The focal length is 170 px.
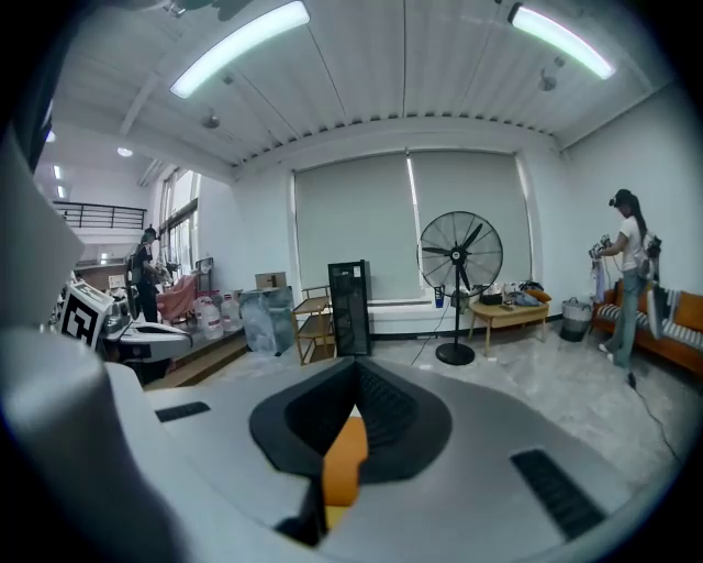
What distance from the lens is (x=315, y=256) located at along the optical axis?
2365 millimetres

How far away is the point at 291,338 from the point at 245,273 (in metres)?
1.348

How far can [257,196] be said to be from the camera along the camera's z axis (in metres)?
2.288

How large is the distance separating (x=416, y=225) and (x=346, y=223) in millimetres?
949

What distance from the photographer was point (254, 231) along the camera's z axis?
2350 millimetres

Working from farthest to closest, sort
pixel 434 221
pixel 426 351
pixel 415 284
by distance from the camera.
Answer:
pixel 415 284 → pixel 426 351 → pixel 434 221

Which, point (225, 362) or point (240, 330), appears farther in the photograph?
point (240, 330)

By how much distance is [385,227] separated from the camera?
6.992 ft

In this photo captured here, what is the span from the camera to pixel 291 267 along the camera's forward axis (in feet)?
7.534

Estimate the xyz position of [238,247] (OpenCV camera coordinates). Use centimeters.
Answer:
(-198.9, -51.4, 243.7)

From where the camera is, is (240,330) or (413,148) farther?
(240,330)

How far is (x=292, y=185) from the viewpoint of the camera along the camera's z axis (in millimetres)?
2306

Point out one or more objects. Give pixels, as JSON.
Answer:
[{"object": "pillow", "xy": [344, 461]}, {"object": "person", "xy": [628, 275]}]

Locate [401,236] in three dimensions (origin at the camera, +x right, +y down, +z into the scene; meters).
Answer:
(0.591, -0.544, 2.104)

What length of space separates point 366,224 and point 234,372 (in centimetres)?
239.6

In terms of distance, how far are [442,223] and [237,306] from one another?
2.966m

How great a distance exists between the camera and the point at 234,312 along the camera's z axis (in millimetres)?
2194

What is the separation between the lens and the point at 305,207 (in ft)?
7.624
